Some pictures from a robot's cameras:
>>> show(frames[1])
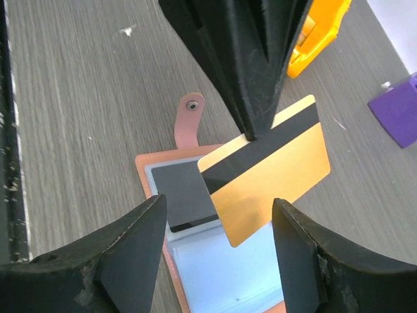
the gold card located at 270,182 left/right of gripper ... right
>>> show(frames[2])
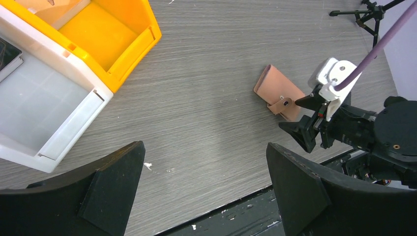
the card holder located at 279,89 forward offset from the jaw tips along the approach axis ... 23.5 cm
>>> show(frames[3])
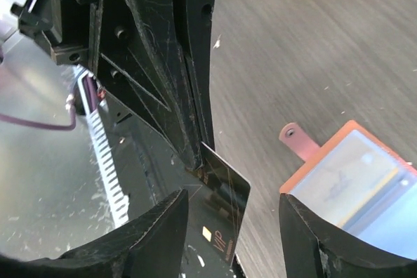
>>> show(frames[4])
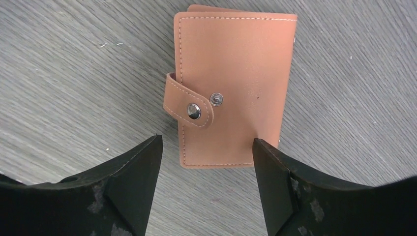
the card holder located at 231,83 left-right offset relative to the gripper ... right by 1.7 cm
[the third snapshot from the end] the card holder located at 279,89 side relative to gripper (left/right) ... right
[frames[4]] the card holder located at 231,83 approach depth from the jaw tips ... 2.2 cm
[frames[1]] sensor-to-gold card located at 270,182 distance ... 16.2 cm
